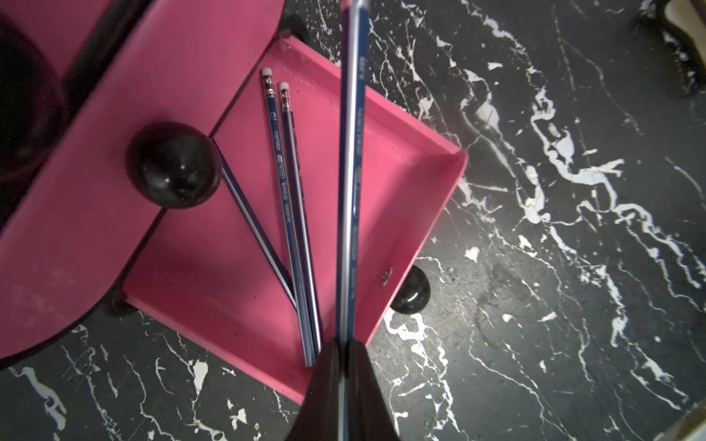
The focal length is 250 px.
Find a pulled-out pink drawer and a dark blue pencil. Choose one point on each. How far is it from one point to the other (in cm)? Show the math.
Pulled-out pink drawer: at (202, 282), depth ≈ 16.7 cm
Dark blue pencil: at (268, 83), depth ≈ 16.5 cm
Difference in the image plane ≈ 13.3 cm
Depth difference = 16.7 - 16.5 = 0.2 cm
Distance = √(difference in the image plane² + depth difference²) = √(13.3² + 0.2²) = 13.3 cm
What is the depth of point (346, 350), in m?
0.086
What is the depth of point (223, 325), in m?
0.160
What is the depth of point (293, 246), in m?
0.164
